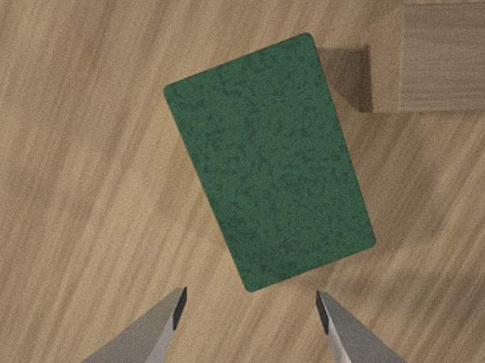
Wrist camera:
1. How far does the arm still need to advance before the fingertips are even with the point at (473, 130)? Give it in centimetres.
4.1 centimetres or so.
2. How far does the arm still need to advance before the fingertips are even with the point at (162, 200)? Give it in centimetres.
2.9 centimetres or so.
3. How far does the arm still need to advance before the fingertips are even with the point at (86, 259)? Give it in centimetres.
2.6 centimetres or so.
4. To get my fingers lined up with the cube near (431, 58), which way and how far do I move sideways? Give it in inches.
Should be 3.1 inches to the right.
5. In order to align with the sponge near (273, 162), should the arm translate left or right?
Pretty sure it's right.
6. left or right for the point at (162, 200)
From what I can see, left.
